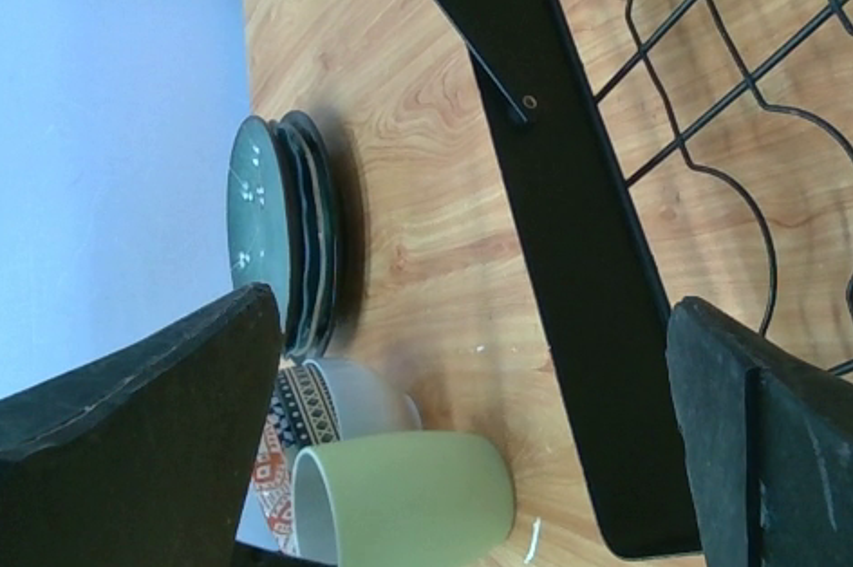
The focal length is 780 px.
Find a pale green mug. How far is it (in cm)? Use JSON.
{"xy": [400, 493], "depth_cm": 38.4}
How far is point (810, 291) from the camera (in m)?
0.249
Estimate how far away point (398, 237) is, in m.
0.543
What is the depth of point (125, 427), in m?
0.089
